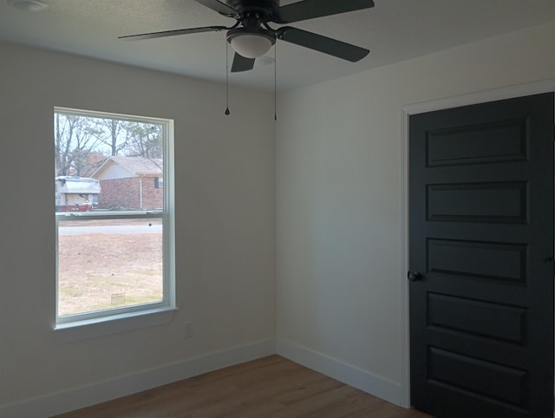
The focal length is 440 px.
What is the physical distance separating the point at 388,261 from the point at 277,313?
1.48 meters

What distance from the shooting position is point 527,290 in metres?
2.65

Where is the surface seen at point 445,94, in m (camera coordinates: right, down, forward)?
(1.15, -0.79, 3.03)

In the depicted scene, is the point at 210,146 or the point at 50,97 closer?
the point at 50,97

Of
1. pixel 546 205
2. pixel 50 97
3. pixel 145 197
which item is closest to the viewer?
pixel 546 205

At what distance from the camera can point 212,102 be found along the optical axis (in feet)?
12.9

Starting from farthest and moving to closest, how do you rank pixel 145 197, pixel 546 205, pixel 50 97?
pixel 145 197, pixel 50 97, pixel 546 205

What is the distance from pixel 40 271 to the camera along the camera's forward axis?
306 centimetres

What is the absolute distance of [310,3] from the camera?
1.70 m

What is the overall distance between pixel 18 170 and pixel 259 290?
231 centimetres

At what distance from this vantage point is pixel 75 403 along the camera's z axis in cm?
320

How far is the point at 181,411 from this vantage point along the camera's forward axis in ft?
10.5

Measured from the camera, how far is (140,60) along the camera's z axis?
3275 mm

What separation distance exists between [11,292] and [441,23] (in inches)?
126

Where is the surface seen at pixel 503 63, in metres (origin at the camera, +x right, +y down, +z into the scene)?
(1.39, -0.90, 2.73)

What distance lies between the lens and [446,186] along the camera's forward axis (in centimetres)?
303

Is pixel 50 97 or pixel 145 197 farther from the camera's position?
pixel 145 197

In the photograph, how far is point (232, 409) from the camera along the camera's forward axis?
3.24m

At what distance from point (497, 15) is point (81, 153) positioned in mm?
2889

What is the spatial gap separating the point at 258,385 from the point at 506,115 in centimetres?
273

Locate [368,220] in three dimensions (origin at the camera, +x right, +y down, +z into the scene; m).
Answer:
(0.73, 0.09, 3.55)

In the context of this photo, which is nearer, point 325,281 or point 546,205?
point 546,205

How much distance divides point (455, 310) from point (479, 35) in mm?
1774
